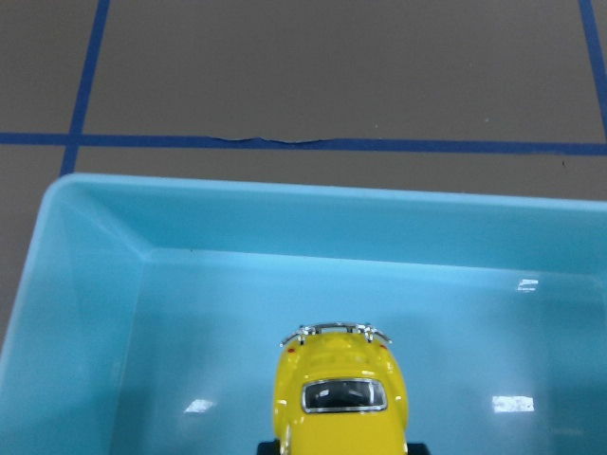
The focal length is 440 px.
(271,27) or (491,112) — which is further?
(271,27)

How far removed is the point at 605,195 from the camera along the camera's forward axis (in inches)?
11.98

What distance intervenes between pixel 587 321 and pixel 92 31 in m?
0.426

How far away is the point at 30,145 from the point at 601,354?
1.378ft

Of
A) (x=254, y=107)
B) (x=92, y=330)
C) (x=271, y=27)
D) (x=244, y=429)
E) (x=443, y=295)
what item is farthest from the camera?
(x=271, y=27)

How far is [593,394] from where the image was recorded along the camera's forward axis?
10.44 inches

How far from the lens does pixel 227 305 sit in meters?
0.286

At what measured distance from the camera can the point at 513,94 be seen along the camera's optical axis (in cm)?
33.1

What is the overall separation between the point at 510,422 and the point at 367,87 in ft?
0.812

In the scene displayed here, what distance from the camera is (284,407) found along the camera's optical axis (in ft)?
0.512

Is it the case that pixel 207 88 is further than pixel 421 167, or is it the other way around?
pixel 207 88

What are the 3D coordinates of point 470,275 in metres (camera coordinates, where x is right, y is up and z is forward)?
(0.110, -0.032, 0.287)

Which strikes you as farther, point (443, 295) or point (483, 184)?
point (483, 184)

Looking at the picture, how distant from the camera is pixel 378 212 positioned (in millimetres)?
212

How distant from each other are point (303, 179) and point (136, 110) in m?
0.141

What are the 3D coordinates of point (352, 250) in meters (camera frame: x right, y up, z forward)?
(0.030, -0.015, 0.274)

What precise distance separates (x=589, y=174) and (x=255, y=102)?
248 mm

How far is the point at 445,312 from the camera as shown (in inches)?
11.07

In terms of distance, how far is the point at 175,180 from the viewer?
0.661 feet

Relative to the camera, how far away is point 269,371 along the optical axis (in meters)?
0.273

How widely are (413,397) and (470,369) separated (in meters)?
0.040

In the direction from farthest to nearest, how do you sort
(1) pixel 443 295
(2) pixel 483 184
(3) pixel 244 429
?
(2) pixel 483 184 > (1) pixel 443 295 > (3) pixel 244 429

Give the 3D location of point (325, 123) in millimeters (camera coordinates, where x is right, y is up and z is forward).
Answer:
(16, 76, 327)
